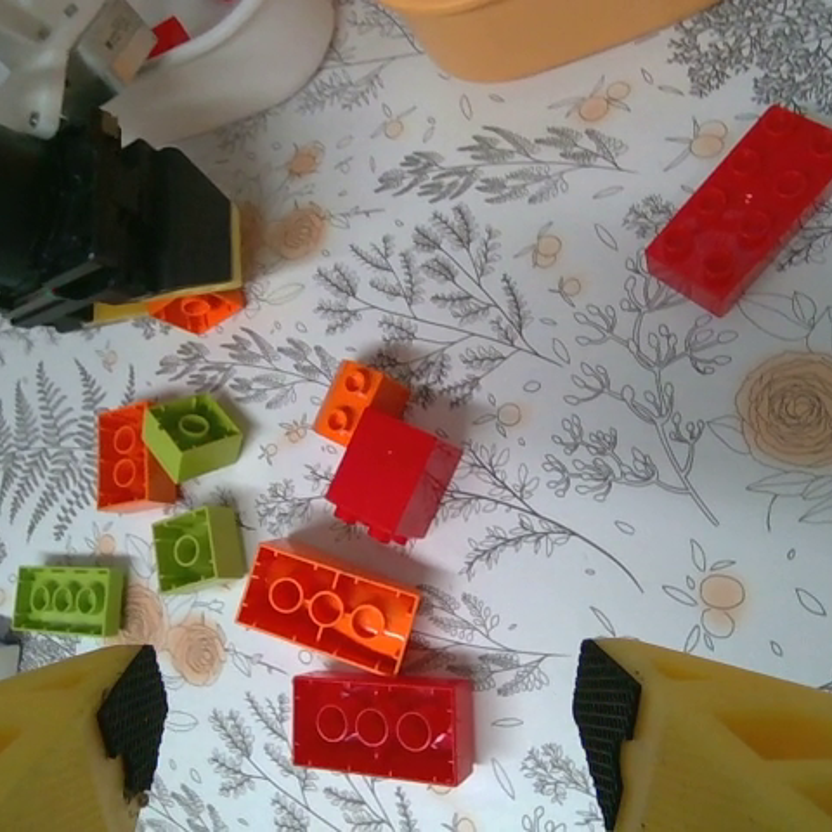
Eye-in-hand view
Q1. Which is positioned farther from the gripper's fingertips, the long red brick at 753,205 or the red block at 394,475?
A1. the long red brick

Q2. Which horizontal direction in the frame leads the red three-stud brick at 383,725 to the long red brick at 753,205?
A2. right

Q3. When the long red brick at 753,205 is moved to the red three-stud brick at 383,725, is the motion up or down in the image?
A3. down

